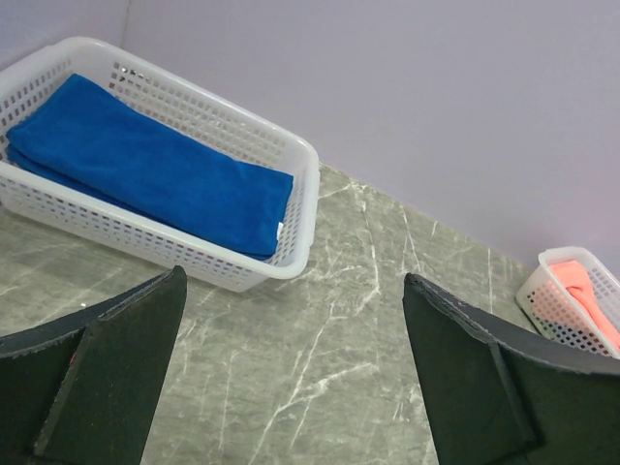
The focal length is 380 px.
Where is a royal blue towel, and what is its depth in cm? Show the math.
Pixel: (84, 140)
Edge pixels: (33, 115), (283, 215)
Span in the image = √((283 - 33)² + (215 - 115)²) = 269 px
Physical span ≈ 29.5 cm
Depth = focal length × physical span / span in the image = 380 × 29.5 / 269 = 41.7 cm
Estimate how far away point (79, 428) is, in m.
0.08
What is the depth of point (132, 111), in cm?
48.2
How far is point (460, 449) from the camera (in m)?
0.09
